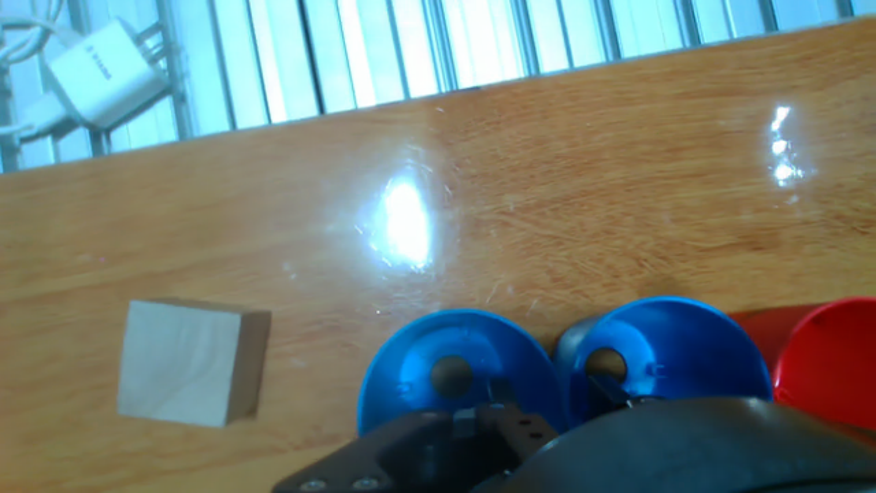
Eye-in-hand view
If the photo were rotated 180 degrees, which side of the blue cup at (682, 349) would the wooden cube at (196, 343) be on, right or left?
right
Which side edge of the frame is the red cup at (813, 340) farthest from: right or left?
left
Which way would a fan aimed from the red cup at (813, 340) at the wooden cube at (196, 343) push the air, right or left as seen by the camera?
left
